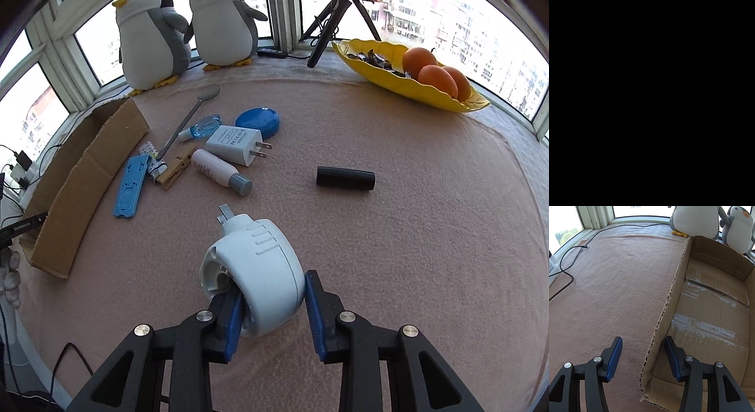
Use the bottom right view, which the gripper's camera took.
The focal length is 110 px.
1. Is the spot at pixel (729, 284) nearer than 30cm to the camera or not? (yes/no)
Yes
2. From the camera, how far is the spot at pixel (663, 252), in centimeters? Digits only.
22.1
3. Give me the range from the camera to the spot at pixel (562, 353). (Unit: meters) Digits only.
0.113
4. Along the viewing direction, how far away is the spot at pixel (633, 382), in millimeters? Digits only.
105
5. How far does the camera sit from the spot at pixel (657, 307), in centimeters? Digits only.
15.3
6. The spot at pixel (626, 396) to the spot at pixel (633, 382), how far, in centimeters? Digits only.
2.3
